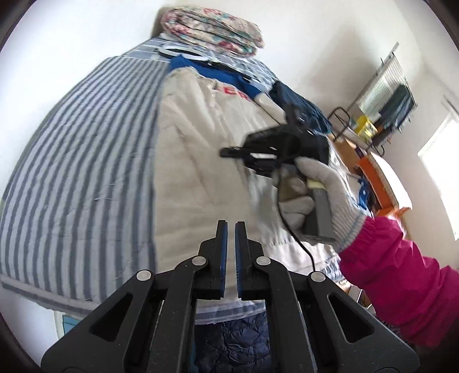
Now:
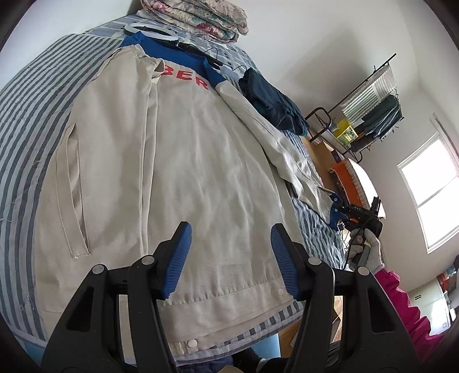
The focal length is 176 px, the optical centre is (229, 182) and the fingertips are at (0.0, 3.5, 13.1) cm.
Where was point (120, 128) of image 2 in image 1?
[207, 131]
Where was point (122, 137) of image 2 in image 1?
[211, 137]
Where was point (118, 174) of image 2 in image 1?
[217, 161]
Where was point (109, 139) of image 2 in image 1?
[204, 140]
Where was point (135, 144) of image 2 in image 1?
[221, 142]
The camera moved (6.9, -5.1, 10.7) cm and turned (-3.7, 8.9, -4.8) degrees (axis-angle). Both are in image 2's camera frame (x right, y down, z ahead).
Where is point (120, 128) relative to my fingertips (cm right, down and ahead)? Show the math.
Same point in image 1: (207, 131)
Lens distortion: too large to triangulate
Depth by eye ≈ 20.9 cm
Right of the camera ≈ -15.5 cm
Down from the camera ≈ -7.8 cm
From the fingertips = (right, down, depth) - fingertips = (-15.5, -7.8, 20.9) - (0.0, 3.5, 13.1) = (-15.5, -11.3, 7.8) cm
Between the fingers? no
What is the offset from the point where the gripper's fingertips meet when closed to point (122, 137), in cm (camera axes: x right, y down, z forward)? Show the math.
Same point in image 1: (211, 137)
Lens distortion: too large to triangulate
Depth by eye ≈ 20.7 cm
Right of the camera ≈ -14.9 cm
Down from the camera ≈ -6.3 cm
From the fingertips = (right, down, depth) - fingertips = (-14.9, -6.3, 20.7) - (0.0, 3.5, 13.1) = (-14.9, -9.8, 7.6) cm
Between the fingers? no
